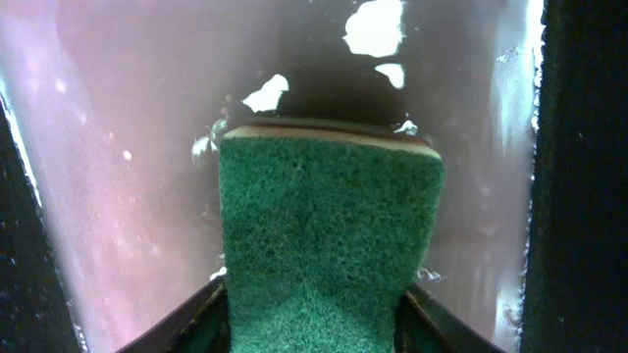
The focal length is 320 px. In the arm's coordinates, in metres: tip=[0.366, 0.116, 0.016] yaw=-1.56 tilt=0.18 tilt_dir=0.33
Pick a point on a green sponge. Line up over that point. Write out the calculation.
Green sponge: pixel (330, 191)
Where the gripper would land: (310, 292)
Gap right in the picture ≈ 0.005 m
Gap up in the picture ≈ 0.035 m
Picture right, in the arm's axes = (cos(yaw), sin(yaw)) = (cos(-1.56), sin(-1.56)) = (0.011, -1.000)
Picture up, in the arm's axes = (-sin(yaw), cos(yaw)) = (1.000, 0.011)
Move = gap right × picture right + gap up × picture up = 0.005 × (0.011, -1.000) + 0.035 × (1.000, 0.011) = (0.035, -0.005) m
Goal = tip + move = (0.366, 0.116) + (0.035, -0.005) = (0.401, 0.111) m
Distance to move = √(0.035² + (-0.005)²) = 0.035 m
Lined up before the move (within 0.02 m)? 0.035 ≥ 0.02, so no
